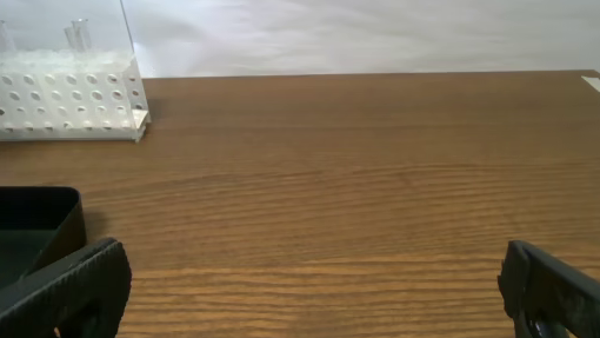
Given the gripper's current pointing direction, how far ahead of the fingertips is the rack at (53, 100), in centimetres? 32.3 centimetres
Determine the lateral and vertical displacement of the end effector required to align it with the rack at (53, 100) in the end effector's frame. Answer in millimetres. left by 298 millimetres; down by 86 millimetres
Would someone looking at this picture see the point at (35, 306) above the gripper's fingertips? no
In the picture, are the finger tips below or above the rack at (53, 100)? below
